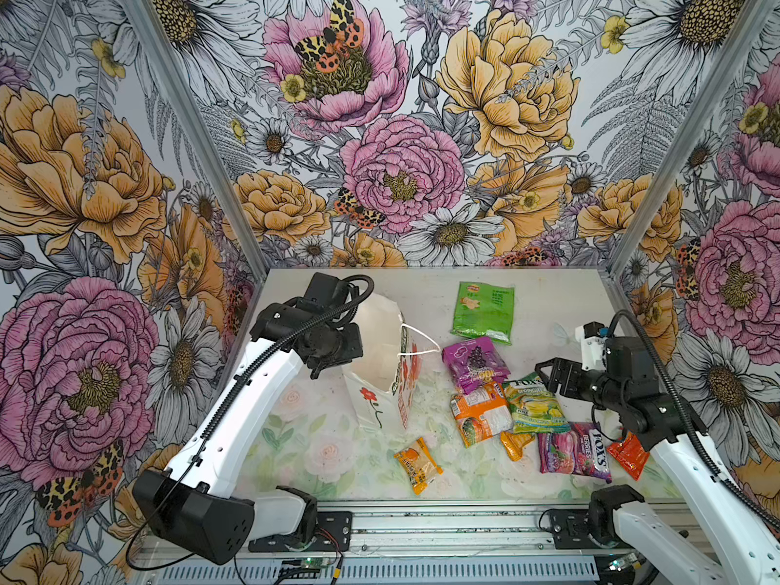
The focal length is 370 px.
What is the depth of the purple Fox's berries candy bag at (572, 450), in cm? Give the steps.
Opposite edges: (537, 450), (607, 450)
Physical size ≈ 15.3 cm
Size in pixels = 607 − 537 = 70 px
Depth = focal length × physical size ÷ size in pixels = 370 × 15.3 ÷ 70 = 80.9 cm
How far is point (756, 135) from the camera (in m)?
0.751
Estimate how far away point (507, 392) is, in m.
0.936
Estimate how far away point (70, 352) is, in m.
0.585
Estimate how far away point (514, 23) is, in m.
0.764
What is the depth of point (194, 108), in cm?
85.1
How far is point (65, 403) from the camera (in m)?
0.580
